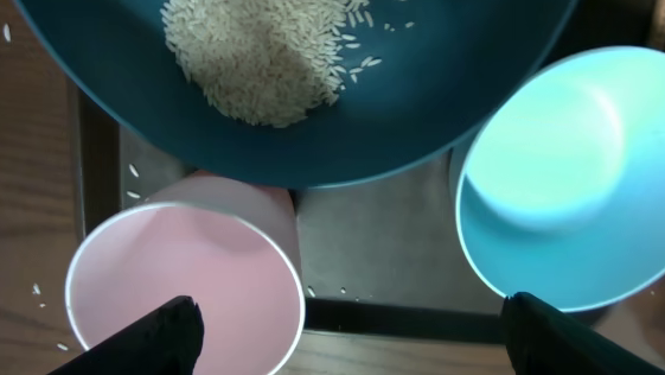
> Along the viewing direction, how far away is the pink cup located at 230,275? In millimeters, please.
197
> Quick one: the spot at pixel 480,151 nearer the lens than the dark blue plate located at 254,154?
No
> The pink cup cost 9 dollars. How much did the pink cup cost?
9 dollars
> Estimate the real-world distance between the spot located at 589,178 and the dark blue plate located at 254,154. In millimeters, please.
177
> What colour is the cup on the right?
The cup on the right is light blue.
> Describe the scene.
A dark blue dish holding a pile of white rice sits above a grey tray, with a pink cup on the left and a light blue cup on the right. A few loose grains are scattered on the tray and the brown wooden surface. Two black gripper fingers show at the bottom edge.
